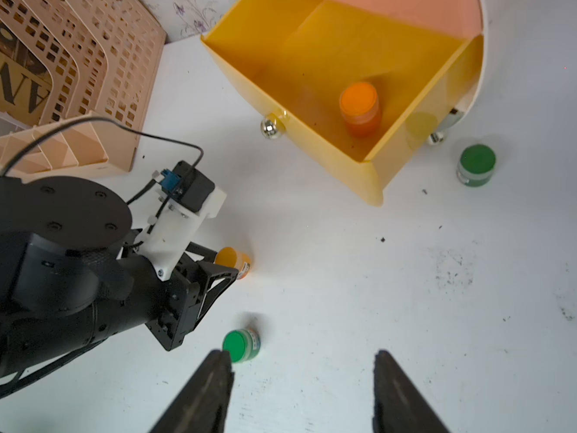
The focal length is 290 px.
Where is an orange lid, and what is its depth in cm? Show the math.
Pixel: (358, 98)
Opposite edges: (339, 99), (377, 99)
Apparent size = 377 - 339 = 38 px
Physical size ≈ 3.2 cm
Depth = focal length · physical size / apparent size = 290 · 3.2 / 38 = 24.4 cm
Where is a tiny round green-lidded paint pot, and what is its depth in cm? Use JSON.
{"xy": [477, 162], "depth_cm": 29.5}
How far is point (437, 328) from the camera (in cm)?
29.1
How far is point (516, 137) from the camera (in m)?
0.317
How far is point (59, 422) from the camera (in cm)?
43.2
